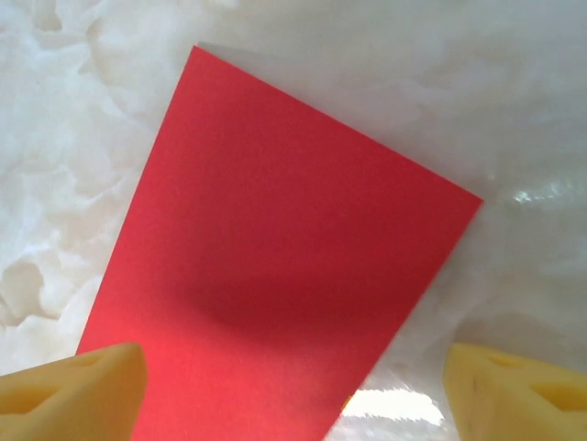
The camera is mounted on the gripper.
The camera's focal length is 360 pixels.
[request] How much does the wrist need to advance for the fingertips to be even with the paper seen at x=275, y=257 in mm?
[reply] 24mm
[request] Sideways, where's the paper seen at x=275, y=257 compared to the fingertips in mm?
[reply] 6mm left
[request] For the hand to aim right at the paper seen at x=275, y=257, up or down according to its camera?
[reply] Up
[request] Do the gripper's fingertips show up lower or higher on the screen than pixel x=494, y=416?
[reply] Higher
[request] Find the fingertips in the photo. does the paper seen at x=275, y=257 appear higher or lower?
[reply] Higher
